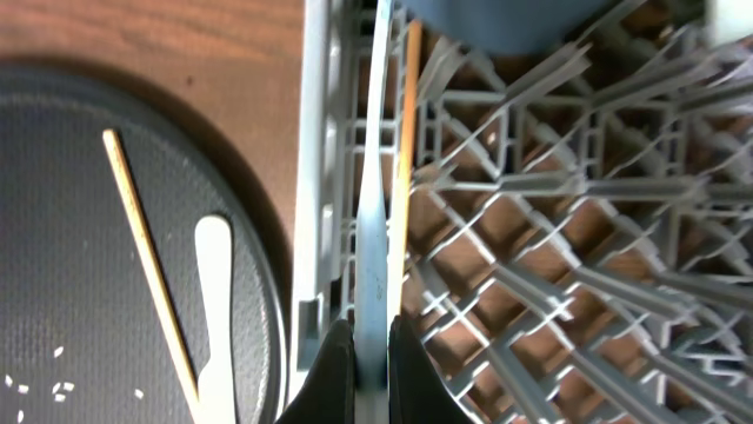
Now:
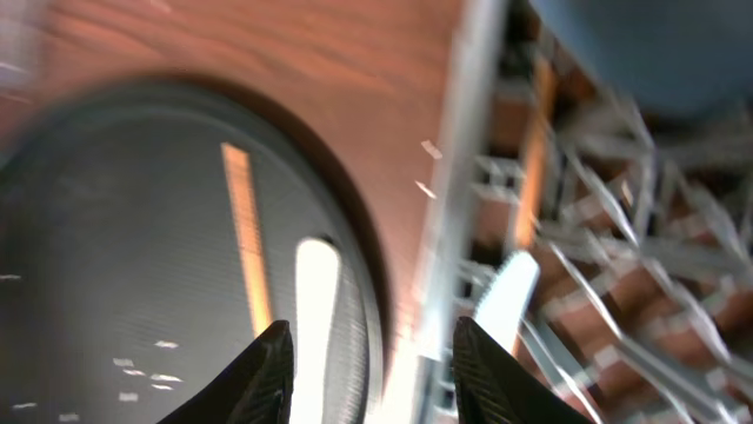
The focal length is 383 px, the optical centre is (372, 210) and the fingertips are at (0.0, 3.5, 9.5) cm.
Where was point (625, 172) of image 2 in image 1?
[482, 115]
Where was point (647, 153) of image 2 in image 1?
[498, 95]
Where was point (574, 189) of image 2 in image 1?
[442, 136]
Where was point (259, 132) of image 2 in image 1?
[135, 113]
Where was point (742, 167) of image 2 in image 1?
[577, 103]
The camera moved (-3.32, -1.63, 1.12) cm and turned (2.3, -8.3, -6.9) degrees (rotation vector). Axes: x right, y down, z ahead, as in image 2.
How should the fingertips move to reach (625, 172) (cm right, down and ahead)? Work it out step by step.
Match in image 1: (482, 115)
Lens distortion: small
Without the rotation = (482, 115) rotated by (-2.3, 8.3, 6.9) degrees = (554, 144)
Shift in x = 554 - 625 = -71 px
Pixels from centre = 554 - 372 = 182 px
Depth = (focal length × move right - pixels from centre × move ahead) / shift = (383 × (-3.32) - 182 × 1.12) / (-71) = (-1271.56 - 203.84) / (-71) = -1475.4 / (-71) = 20.8 cm
Right of the camera = (x - centre x) × depth / focal length = (625 - 372) × 20.8 / 383 = 13.7 cm
Down from the camera = (y - centre y) × depth / focal length = (172 - 210) × 20.8 / 383 = -2.1 cm
From the fingertips = (right, down, depth) - fingertips = (13.7, -2.1, 20.8) - (0.0, 3.5, 9.5) = (13.7, -5.6, 11.3) cm
Between the fingers? no
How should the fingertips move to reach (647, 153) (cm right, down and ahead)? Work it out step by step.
Match in image 1: (498, 95)
Lens distortion: small
Without the rotation = (498, 95) rotated by (-2.3, 8.3, 6.9) degrees = (574, 125)
Shift in x = 574 - 647 = -73 px
Pixels from centre = 574 - 372 = 202 px
Depth = (focal length × move right - pixels from centre × move ahead) / shift = (383 × (-3.32) - 202 × 1.12) / (-73) = (-1271.56 - 226.24) / (-73) = -1497.8 / (-73) = 20.5 cm
Right of the camera ≈ 14.9 cm
Down from the camera ≈ -3.1 cm
From the fingertips = (right, down, depth) - fingertips = (14.9, -3.1, 20.5) - (0.0, 3.5, 9.5) = (14.9, -6.6, 11.0) cm
Between the fingers? no
